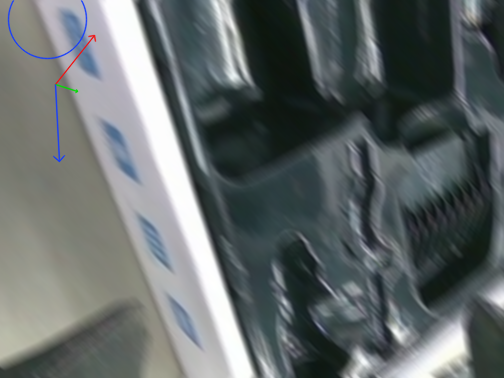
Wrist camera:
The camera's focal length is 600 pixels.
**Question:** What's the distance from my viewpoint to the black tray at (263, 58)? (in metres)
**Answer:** ~0.197 metres

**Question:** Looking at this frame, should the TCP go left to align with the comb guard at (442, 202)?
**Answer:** no

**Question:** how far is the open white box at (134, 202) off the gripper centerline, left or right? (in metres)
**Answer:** 0.050 metres to the left

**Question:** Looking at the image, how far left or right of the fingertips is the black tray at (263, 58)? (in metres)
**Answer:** 0.014 metres to the left

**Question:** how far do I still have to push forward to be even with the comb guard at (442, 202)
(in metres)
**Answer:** ~0.077 metres

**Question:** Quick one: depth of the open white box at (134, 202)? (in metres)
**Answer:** ~0.173 metres

